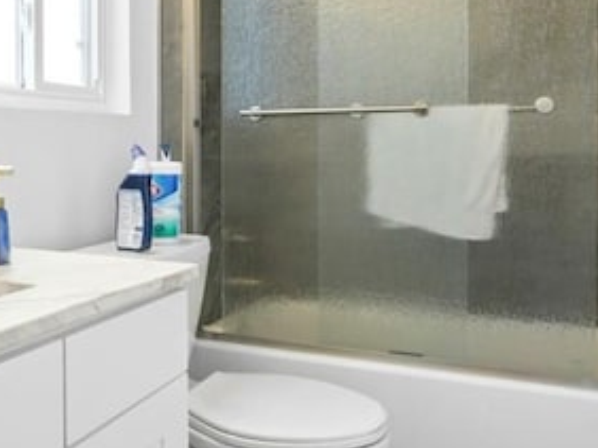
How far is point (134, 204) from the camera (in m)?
1.563
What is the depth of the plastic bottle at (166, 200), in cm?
170.3
